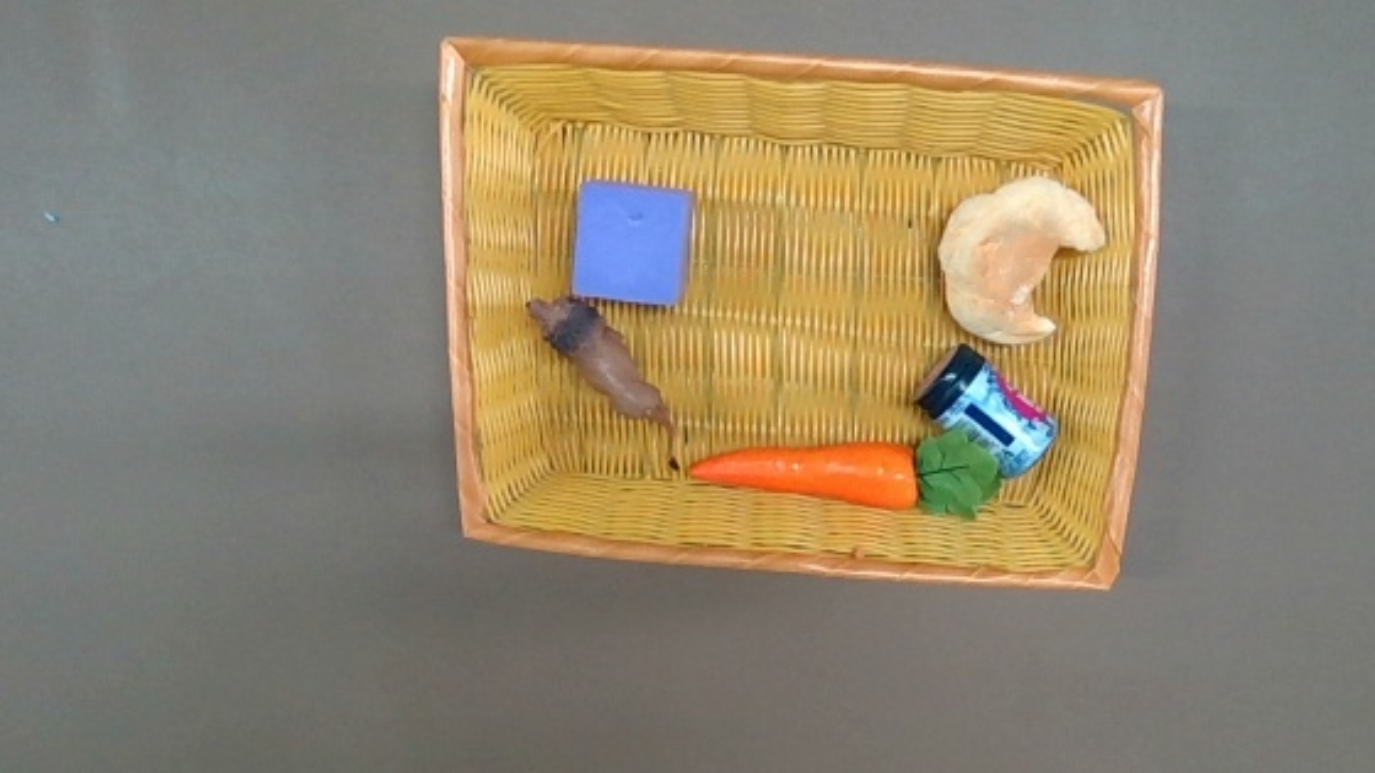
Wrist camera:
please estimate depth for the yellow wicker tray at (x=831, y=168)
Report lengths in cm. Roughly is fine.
58 centimetres.
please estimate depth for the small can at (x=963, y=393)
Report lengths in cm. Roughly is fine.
56 centimetres.
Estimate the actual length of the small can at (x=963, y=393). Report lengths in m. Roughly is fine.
0.08 metres.
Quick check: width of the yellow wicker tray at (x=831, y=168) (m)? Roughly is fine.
0.39 metres.
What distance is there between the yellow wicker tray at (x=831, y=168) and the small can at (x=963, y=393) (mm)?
160 millimetres.
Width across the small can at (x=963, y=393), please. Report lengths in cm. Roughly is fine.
4 centimetres.
